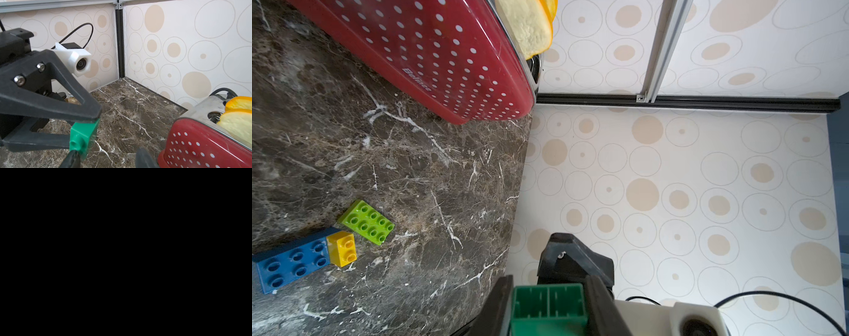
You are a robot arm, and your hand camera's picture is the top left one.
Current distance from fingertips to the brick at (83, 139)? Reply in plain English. The gap from the gripper tips to the brick at (83, 139) is around 2.3 cm.
